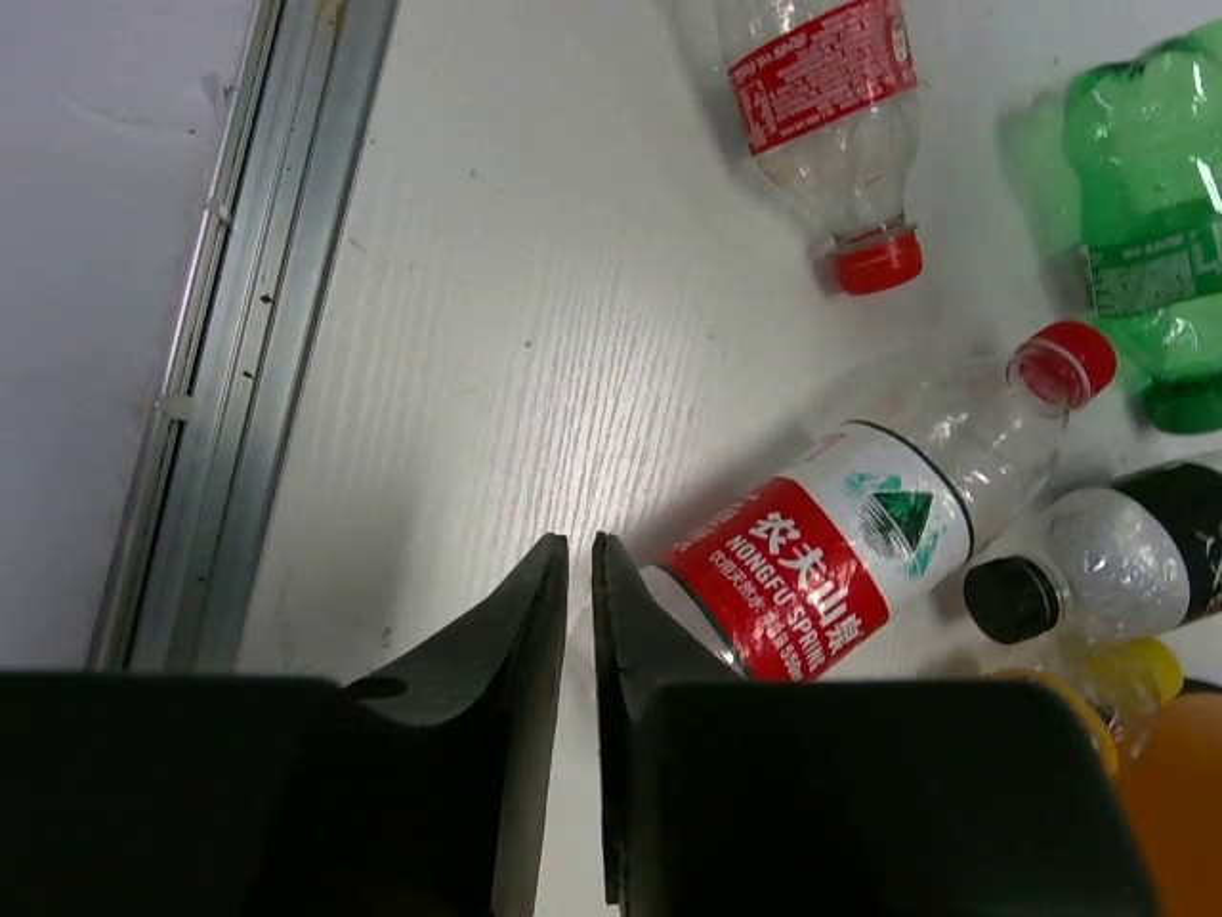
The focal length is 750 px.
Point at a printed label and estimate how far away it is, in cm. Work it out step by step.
Location: (842, 62)
Opposite edges: (740, 106), (906, 34)
Span in pixels = √((906 − 740)² + (106 − 34)²) = 181 px
Actual span ≈ 5.7 cm
Depth = focal length × actual span ÷ span in pixels = 750 × 5.7 ÷ 181 = 23.6 cm
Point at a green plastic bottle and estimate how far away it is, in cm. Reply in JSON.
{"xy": [1142, 119], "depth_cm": 27.7}
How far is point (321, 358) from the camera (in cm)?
24.1
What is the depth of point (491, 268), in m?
0.256
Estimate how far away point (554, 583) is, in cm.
14.0
